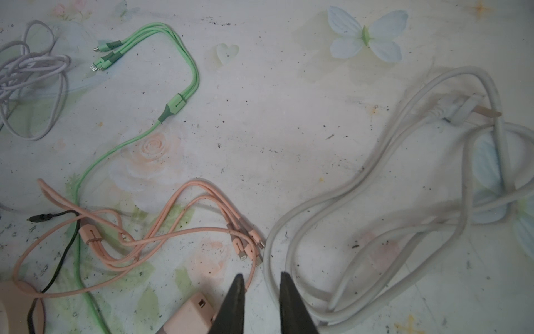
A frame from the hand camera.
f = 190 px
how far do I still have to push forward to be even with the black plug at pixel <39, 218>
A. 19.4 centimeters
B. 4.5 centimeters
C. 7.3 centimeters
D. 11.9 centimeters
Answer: D
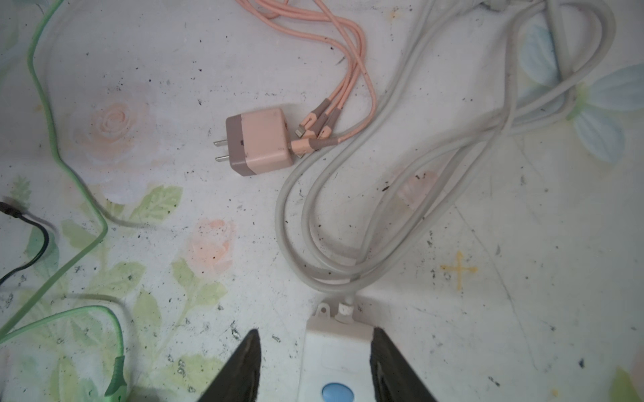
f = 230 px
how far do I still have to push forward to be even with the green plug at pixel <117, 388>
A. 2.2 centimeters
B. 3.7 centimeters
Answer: B
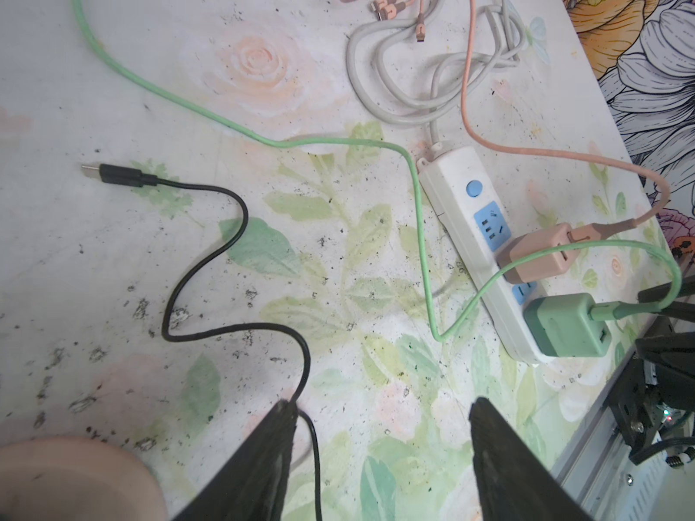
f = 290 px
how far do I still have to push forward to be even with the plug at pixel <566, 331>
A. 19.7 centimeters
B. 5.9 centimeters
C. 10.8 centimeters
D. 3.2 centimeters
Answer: C
